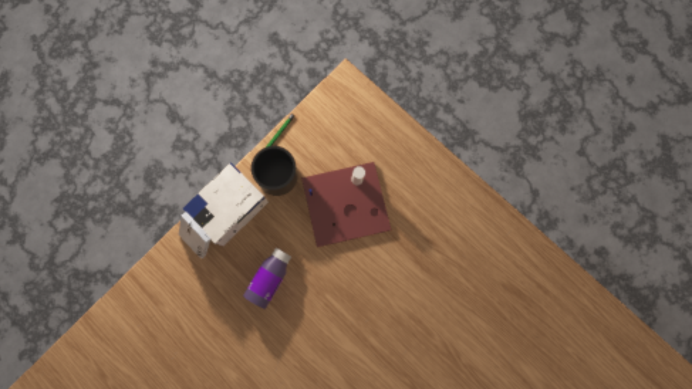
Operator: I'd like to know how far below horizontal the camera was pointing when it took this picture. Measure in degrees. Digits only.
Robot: 81
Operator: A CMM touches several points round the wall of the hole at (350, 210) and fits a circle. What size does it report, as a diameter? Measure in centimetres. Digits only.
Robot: 2.3
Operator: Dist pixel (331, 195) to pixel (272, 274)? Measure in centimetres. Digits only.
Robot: 16.9
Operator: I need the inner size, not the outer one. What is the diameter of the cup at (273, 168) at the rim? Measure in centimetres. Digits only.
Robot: 6.5
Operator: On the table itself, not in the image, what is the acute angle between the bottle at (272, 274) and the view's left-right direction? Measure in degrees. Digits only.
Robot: 61
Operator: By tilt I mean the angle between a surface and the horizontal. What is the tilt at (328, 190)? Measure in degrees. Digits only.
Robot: 0
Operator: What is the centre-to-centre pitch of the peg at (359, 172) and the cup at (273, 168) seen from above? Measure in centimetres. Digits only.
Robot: 14.0
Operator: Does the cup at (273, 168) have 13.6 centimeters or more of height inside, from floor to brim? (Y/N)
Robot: N
